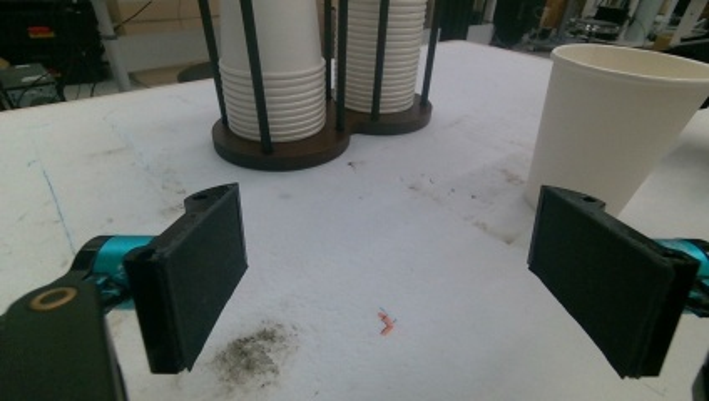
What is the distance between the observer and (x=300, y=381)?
0.428ft

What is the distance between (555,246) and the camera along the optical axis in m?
0.092

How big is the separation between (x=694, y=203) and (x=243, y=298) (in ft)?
0.982

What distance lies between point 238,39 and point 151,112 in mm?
150

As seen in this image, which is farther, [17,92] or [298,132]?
[17,92]

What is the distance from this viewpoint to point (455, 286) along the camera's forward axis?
17.3 centimetres

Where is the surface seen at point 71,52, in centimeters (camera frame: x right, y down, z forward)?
(-139.3, -72.6, 176.7)

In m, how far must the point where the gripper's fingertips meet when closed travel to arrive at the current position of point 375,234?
0.089

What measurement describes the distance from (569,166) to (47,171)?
12.87 inches

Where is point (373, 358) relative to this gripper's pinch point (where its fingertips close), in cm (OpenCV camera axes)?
(-0.2, 5.4, 2.6)

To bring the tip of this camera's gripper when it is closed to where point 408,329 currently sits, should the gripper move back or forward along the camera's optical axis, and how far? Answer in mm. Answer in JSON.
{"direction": "forward", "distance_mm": 37}

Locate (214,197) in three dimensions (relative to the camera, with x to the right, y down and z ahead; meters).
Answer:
(-0.035, -0.001, 0.091)

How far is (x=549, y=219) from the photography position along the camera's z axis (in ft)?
0.313

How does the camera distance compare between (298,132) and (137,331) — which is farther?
(298,132)

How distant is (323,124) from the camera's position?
0.942ft

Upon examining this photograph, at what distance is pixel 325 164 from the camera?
26.5 centimetres

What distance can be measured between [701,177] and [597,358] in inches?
9.17

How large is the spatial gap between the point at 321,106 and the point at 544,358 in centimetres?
21.3

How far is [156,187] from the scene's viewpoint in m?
0.228

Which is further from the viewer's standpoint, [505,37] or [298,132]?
[505,37]

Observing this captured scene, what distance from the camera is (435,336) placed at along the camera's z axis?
149 millimetres

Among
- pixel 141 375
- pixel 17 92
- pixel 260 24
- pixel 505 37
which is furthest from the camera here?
pixel 505 37

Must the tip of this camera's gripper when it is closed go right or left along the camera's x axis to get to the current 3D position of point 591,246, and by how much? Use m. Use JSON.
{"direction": "right", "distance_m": 0.042}

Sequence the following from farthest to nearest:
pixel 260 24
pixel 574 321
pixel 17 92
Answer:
pixel 17 92 → pixel 260 24 → pixel 574 321

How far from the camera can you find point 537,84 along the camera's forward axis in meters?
0.471

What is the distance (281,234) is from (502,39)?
4.039 m

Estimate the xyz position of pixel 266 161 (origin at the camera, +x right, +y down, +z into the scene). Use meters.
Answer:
(-0.060, -0.027, 0.248)
